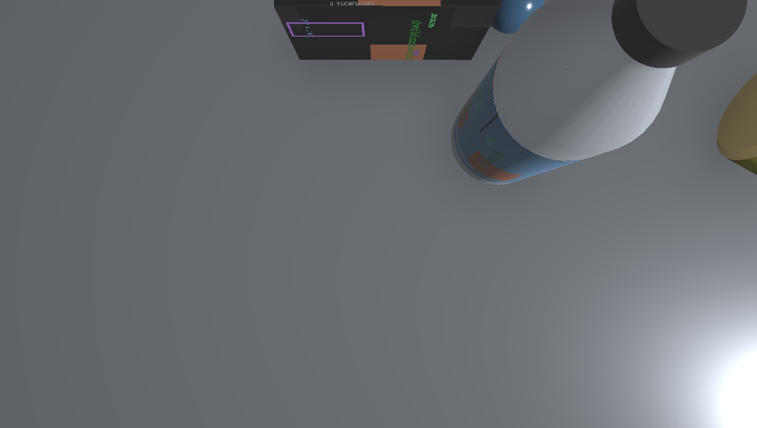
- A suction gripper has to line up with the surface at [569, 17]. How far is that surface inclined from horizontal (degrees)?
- 64 degrees.
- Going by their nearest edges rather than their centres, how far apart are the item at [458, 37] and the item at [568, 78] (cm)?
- 2.7 centimetres.
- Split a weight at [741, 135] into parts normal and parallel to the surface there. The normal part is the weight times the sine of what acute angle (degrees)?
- 0 degrees.
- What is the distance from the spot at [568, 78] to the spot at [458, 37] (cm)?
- 14.6 centimetres.
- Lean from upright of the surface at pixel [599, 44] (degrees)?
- 26 degrees.
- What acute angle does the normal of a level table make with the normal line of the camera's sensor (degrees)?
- 1 degree.
